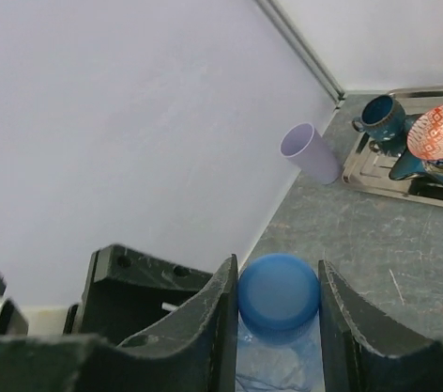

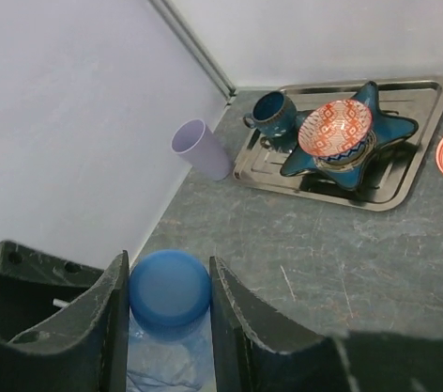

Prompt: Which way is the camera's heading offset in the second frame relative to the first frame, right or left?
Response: Right

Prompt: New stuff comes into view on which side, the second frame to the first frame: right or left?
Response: Left

